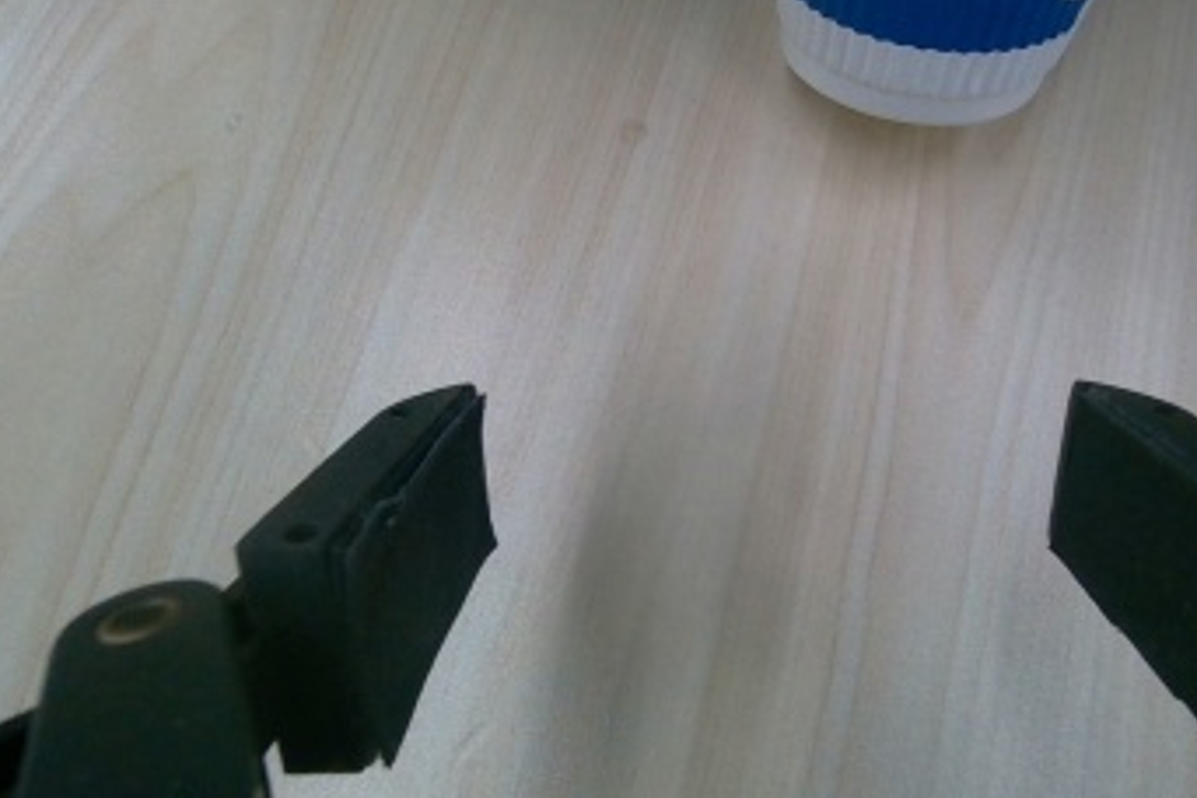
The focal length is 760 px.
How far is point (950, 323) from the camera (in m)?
0.161
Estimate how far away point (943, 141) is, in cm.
17.2
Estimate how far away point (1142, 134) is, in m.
0.176
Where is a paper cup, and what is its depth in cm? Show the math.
Pixel: (925, 36)
Endpoints: (785, 42), (1065, 42)
Span in pixels = 1065 - 785 = 280 px
Real span ≈ 5.2 cm
Depth = focal length × real span / span in pixels = 760 × 5.2 / 280 = 14.1 cm
